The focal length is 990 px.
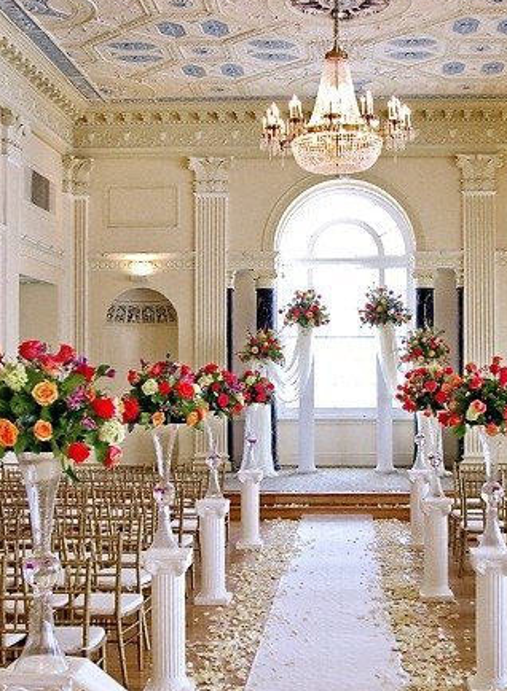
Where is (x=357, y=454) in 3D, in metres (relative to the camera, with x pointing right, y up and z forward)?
(1.98, -2.08, 18.51)

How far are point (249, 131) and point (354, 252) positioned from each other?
324cm

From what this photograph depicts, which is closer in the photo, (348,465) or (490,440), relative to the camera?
(490,440)

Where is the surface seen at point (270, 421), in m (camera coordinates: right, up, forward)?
(0.29, -1.30, 16.80)

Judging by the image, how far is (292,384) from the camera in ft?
56.6

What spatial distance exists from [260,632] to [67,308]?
10941 millimetres

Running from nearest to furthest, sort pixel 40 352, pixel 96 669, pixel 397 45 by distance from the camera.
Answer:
1. pixel 96 669
2. pixel 40 352
3. pixel 397 45

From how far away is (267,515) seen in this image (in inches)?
558

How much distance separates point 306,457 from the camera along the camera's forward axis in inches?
679

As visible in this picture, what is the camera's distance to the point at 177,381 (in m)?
7.44

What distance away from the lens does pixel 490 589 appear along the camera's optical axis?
5.60 m

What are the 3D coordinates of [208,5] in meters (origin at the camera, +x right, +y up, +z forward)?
(-0.54, 4.20, 12.71)

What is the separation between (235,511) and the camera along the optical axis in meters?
14.0

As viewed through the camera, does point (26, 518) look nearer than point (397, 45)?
Yes

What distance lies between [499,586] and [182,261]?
12.4 m

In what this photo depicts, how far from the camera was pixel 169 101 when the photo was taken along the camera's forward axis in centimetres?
1701

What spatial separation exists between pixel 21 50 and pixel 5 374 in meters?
11.2

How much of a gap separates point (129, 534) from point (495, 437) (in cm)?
302

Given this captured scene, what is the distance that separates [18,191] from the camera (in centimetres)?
1462

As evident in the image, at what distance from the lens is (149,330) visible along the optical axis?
17907mm

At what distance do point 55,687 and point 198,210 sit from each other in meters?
14.5

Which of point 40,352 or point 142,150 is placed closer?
point 40,352

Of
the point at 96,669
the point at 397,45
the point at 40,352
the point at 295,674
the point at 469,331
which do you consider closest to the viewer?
the point at 96,669
